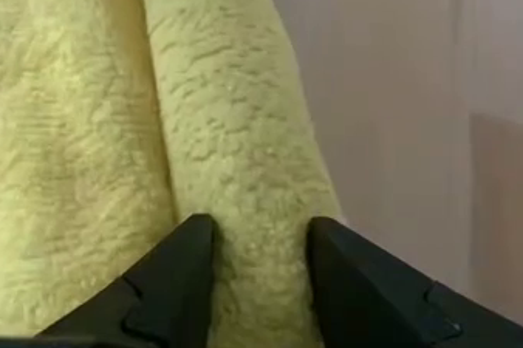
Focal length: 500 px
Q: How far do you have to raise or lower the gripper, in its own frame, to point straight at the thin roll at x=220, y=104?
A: Up: 2.9cm
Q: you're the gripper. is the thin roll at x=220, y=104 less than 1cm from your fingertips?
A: No
